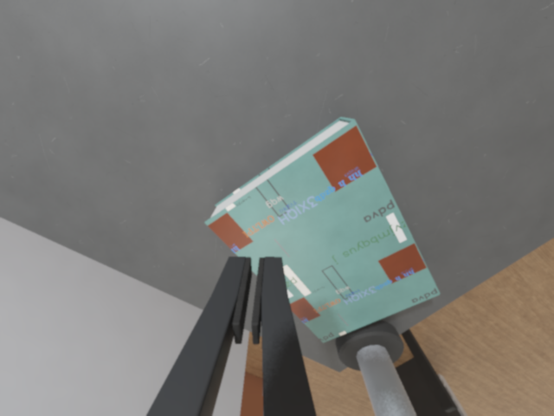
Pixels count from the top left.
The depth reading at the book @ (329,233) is 18.2 cm.
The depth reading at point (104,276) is 53.6 cm.
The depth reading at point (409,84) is 16.4 cm.
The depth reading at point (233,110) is 17.0 cm.
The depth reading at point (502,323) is 162.0 cm.
